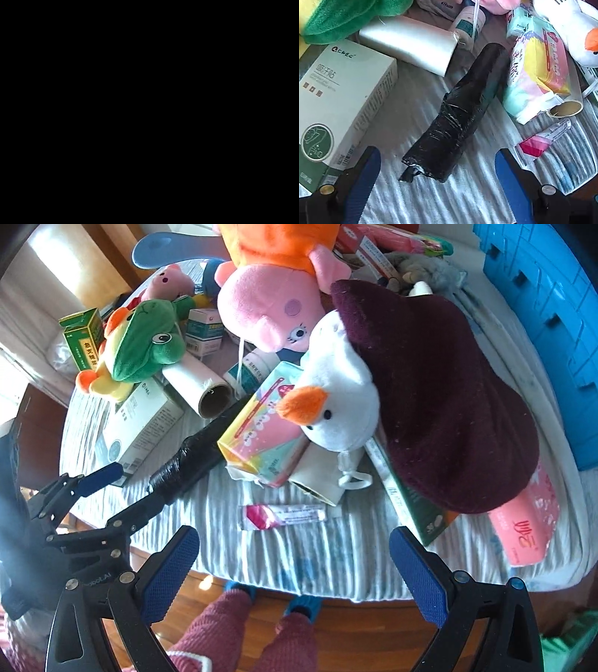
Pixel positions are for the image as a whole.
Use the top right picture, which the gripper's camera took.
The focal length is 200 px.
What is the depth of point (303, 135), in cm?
13.6
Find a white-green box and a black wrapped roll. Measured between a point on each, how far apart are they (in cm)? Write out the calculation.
White-green box: pixel (333, 109), depth ~ 14.9 cm
Black wrapped roll: pixel (459, 113), depth ~ 16.3 cm
Difference across the image ~ 10.4 cm
Depth difference = 16.3 - 14.9 = 1.4 cm
Straight-line distance = sqrt(difference across the image**2 + depth difference**2) = sqrt(10.4**2 + 1.4**2) = 10.5 cm
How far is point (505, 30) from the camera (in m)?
0.24
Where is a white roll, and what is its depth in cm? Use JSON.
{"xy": [411, 44], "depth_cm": 18.3}
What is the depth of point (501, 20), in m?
0.25
